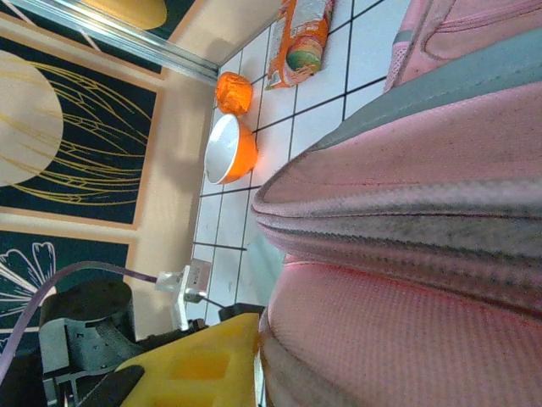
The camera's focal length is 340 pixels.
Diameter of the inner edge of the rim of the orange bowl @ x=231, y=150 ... 107 mm
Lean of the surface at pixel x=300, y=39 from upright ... 80°
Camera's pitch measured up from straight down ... 56°
